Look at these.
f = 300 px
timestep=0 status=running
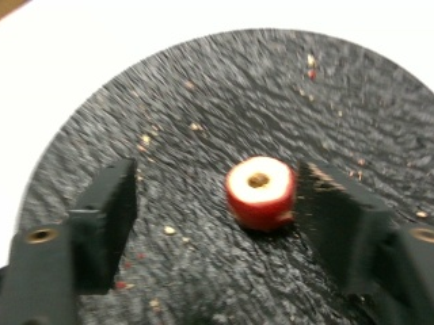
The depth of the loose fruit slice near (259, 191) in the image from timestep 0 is 11.9 centimeters.
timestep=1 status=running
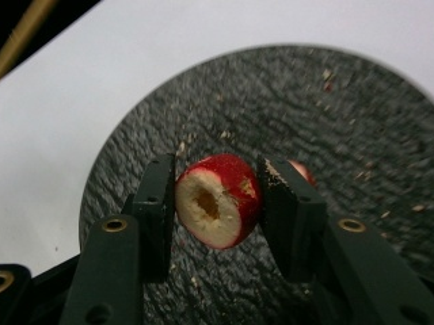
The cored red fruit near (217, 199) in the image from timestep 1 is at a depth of 9.3 centimeters.
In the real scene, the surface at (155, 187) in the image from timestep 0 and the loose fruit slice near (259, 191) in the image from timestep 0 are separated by 6.2 centimeters, point to point.
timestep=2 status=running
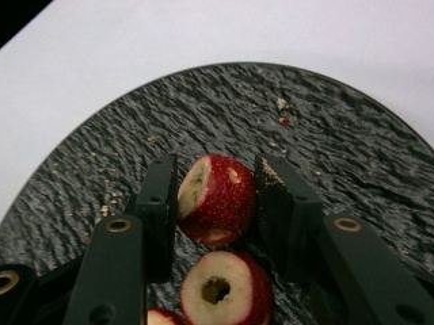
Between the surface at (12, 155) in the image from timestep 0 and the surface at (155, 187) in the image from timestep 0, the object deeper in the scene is the surface at (12, 155) in the image from timestep 0.
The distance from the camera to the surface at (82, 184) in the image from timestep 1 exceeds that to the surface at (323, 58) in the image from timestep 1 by 3.3 centimeters.
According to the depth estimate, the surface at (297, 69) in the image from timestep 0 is 17.2 centimeters from the camera.
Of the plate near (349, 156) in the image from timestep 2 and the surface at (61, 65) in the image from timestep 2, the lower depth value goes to the plate near (349, 156) in the image from timestep 2.
